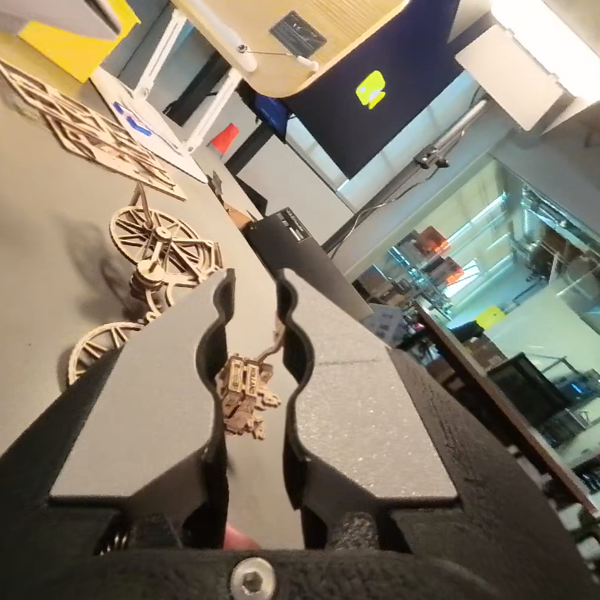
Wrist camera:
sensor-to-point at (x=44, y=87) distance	14 inches
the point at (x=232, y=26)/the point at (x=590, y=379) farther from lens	the point at (x=590, y=379)
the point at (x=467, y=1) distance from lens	24 inches
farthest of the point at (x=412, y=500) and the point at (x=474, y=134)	the point at (x=474, y=134)
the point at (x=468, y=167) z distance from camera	206 inches
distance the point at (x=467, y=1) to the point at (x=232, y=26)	13 inches
